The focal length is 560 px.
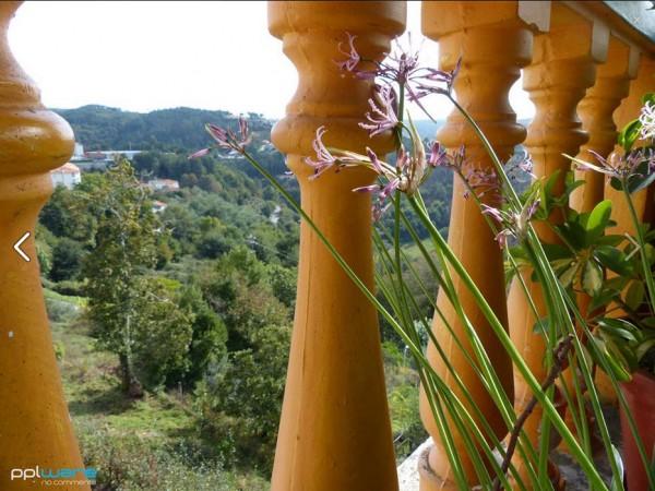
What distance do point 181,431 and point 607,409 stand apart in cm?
151

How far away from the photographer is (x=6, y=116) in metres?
0.48

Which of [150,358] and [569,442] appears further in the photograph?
[150,358]

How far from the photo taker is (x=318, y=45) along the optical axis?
2.01 ft

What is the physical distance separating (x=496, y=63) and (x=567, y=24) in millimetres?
487

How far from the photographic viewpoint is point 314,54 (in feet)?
2.02

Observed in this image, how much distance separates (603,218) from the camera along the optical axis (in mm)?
1048

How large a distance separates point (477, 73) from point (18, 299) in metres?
0.75

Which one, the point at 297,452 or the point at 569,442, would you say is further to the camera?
the point at 297,452

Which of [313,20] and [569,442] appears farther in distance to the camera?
[313,20]

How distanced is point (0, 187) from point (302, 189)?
12.8 inches

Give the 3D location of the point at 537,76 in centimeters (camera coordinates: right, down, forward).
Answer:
(51, -41, 134)

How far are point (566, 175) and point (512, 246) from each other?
0.72ft

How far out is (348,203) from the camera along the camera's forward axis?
0.67 metres

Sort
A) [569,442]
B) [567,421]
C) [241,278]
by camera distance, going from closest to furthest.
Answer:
[569,442] → [567,421] → [241,278]

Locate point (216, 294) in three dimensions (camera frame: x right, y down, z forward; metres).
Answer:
(-0.58, 0.25, 2.91)

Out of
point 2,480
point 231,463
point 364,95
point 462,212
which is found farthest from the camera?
point 231,463

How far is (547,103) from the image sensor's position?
1.34 metres

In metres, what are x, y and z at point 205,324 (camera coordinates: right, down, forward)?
(-0.62, 0.40, 2.83)

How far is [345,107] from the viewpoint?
2.05 feet

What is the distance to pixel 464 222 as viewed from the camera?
951 millimetres

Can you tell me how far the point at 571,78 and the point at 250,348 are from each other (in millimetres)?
1776

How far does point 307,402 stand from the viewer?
689 mm
